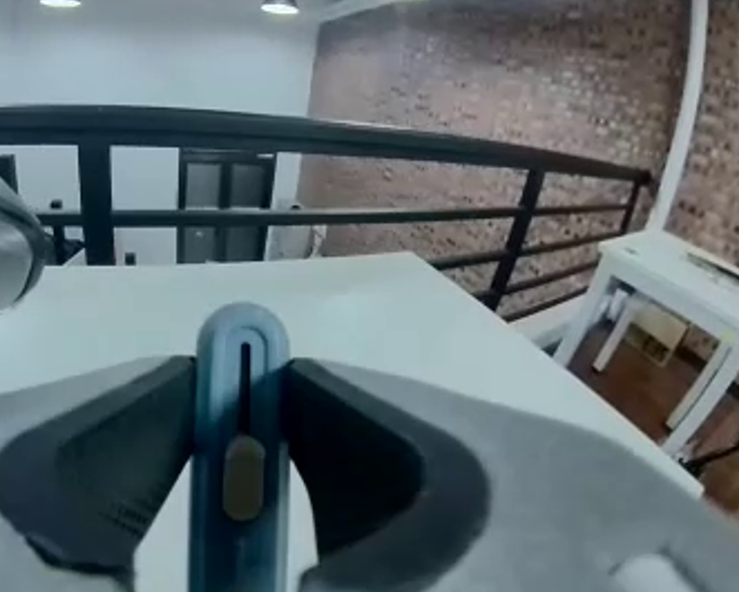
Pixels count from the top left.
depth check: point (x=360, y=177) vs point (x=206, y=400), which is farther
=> point (x=360, y=177)
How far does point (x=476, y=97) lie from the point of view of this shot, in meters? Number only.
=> 2.96
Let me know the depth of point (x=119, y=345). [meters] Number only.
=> 0.30
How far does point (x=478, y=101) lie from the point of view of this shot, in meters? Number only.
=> 2.96
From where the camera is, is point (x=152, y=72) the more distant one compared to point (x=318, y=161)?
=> No.
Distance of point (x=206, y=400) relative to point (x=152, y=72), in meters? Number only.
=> 5.38
